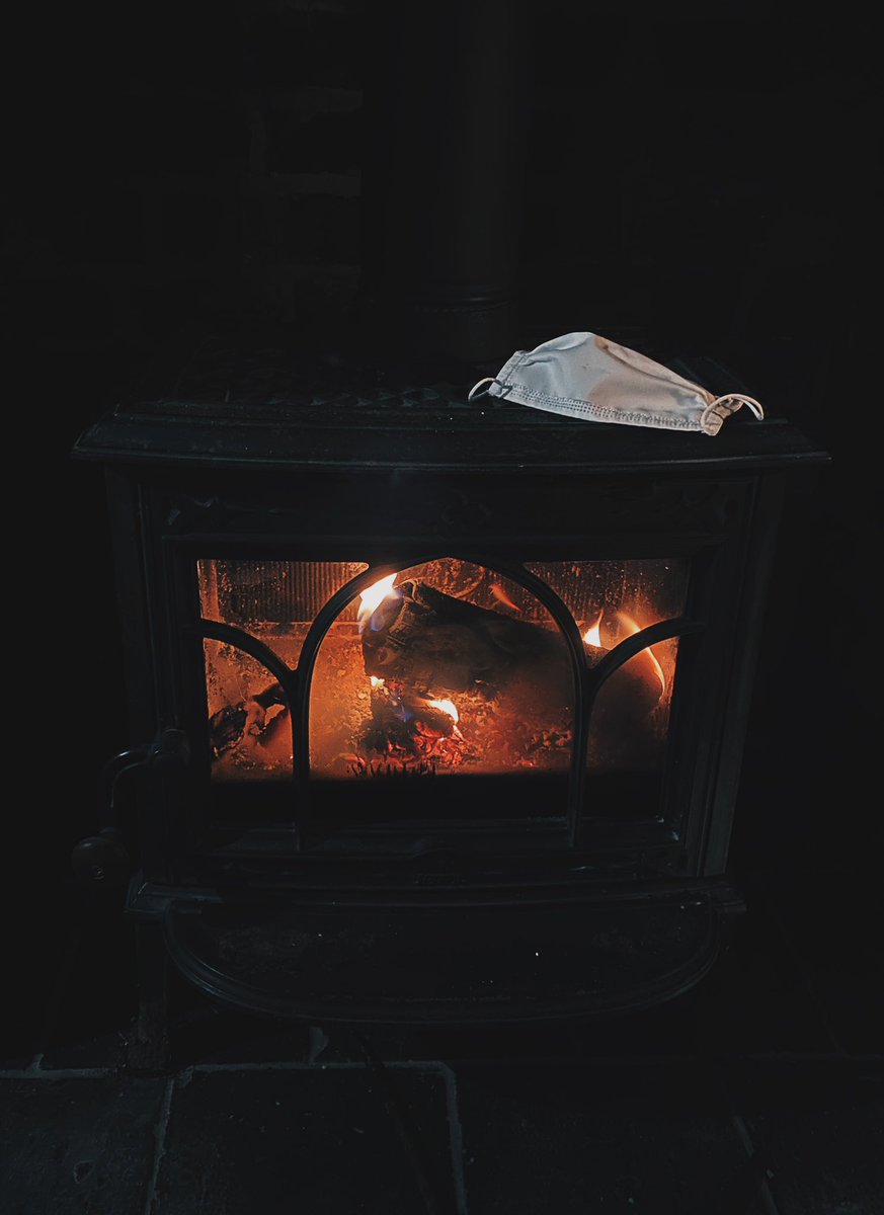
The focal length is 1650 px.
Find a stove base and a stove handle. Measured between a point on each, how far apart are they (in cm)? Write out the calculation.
Stove base: at (439, 954), depth ≈ 129.3 cm
Stove handle: at (110, 816), depth ≈ 128.9 cm
Offset in the image plane ≈ 27.9 cm
Depth offset = 129.3 - 128.9 = 0.4 cm
Total distance = sqrt(offset in the image plane^2 + depth offset^2) = sqrt(27.9^2 + 0.4^2) = 27.9 cm
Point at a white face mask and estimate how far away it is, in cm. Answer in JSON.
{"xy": [610, 387], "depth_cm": 117.5}
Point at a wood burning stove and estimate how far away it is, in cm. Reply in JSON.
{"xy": [427, 692], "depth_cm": 131.0}
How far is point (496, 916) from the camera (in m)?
1.321
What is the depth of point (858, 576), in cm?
149.9
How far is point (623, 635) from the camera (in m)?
1.283
